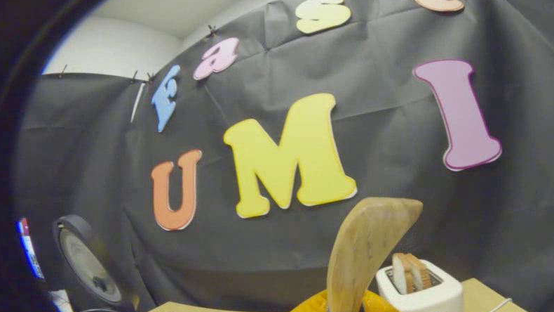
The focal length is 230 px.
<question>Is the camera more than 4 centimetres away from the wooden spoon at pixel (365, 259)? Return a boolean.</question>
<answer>True</answer>
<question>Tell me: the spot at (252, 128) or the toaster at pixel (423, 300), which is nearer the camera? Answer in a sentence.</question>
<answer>Between the toaster at pixel (423, 300) and the spot at (252, 128), the nearer to the camera turns out to be the toaster at pixel (423, 300).</answer>
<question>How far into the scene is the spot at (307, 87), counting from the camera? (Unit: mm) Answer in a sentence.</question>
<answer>The distance from the camera to the spot at (307, 87) is 638 millimetres.</answer>
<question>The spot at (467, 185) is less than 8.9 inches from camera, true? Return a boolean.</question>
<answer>False</answer>
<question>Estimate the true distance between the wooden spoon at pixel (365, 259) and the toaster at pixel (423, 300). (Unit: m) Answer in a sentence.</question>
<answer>The distance of the wooden spoon at pixel (365, 259) from the toaster at pixel (423, 300) is about 0.284 metres.</answer>
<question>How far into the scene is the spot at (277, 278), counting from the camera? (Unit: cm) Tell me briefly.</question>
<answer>The depth of the spot at (277, 278) is 55.5 centimetres.</answer>
